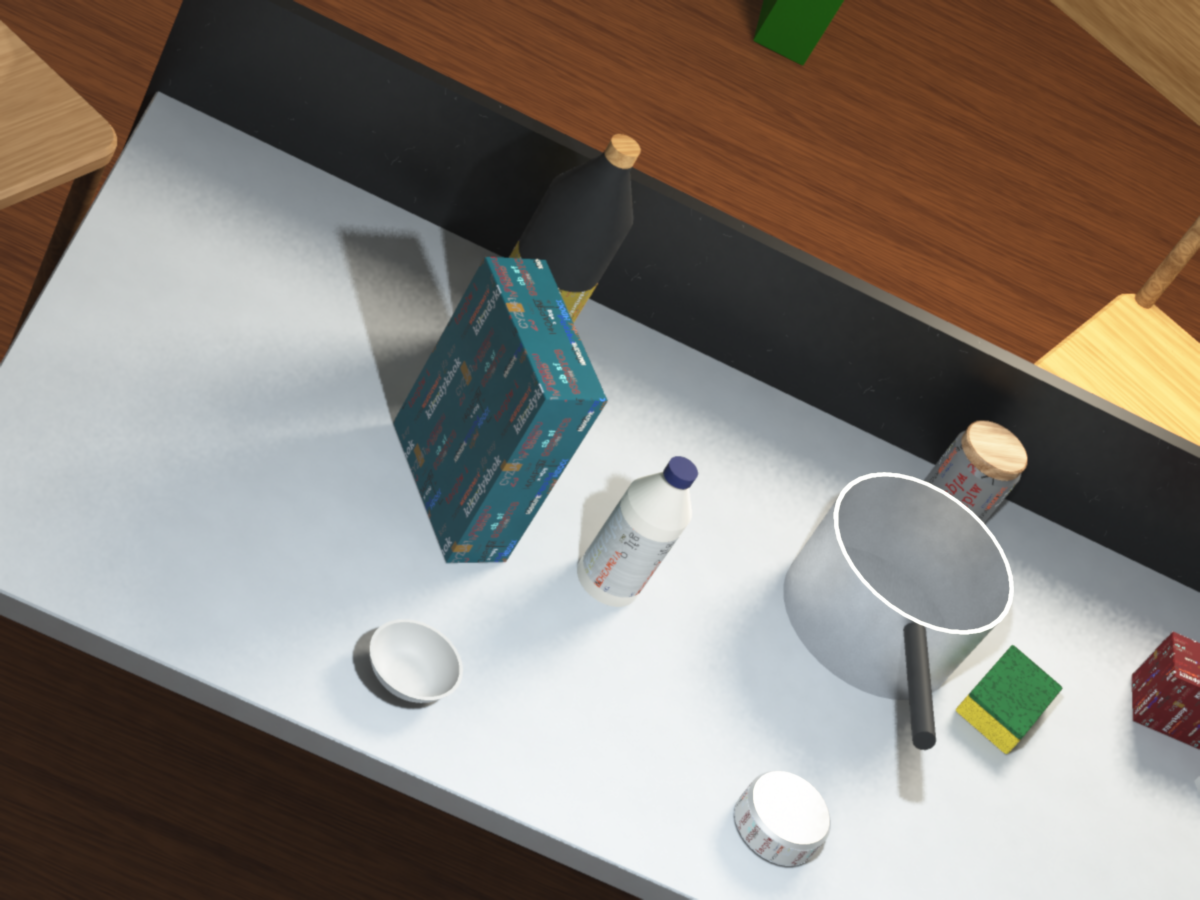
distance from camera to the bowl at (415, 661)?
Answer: roughly 2.27 m
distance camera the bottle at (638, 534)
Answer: roughly 2.36 m
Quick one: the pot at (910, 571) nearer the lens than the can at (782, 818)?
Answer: no
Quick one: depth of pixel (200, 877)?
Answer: roughly 2.85 m
